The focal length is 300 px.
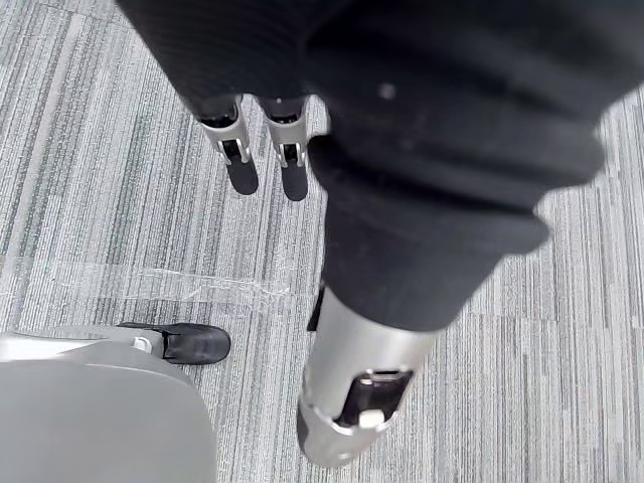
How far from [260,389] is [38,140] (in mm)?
579

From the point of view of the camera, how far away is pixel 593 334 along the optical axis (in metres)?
0.906

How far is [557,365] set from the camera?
83.5 cm

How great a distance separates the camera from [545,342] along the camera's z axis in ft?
2.717

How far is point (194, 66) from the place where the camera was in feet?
0.206

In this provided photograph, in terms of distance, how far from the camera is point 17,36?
0.523 metres

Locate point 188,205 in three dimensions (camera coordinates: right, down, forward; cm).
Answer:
(-26.8, -8.3, 57.2)

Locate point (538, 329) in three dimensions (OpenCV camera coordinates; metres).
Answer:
(0.554, 0.213, 0.823)

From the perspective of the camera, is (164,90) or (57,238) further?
(164,90)

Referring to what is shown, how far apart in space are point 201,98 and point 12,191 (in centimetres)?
64.4

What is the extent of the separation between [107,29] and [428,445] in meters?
1.055

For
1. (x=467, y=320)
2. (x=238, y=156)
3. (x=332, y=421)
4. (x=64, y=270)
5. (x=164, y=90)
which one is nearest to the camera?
(x=332, y=421)

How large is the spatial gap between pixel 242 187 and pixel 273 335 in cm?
45.6

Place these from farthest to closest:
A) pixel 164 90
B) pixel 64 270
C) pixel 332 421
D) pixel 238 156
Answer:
pixel 164 90 → pixel 64 270 → pixel 238 156 → pixel 332 421

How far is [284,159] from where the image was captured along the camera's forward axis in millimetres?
156

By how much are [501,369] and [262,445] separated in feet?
1.927

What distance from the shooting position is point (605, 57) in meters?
0.038

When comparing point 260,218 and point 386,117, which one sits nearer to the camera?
point 386,117

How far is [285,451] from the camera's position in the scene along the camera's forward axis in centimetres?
57.5

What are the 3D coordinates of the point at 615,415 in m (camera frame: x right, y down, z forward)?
(0.845, 0.493, 0.906)

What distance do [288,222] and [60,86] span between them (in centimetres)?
46.4

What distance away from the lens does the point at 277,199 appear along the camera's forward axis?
0.622 metres

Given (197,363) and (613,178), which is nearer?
(197,363)
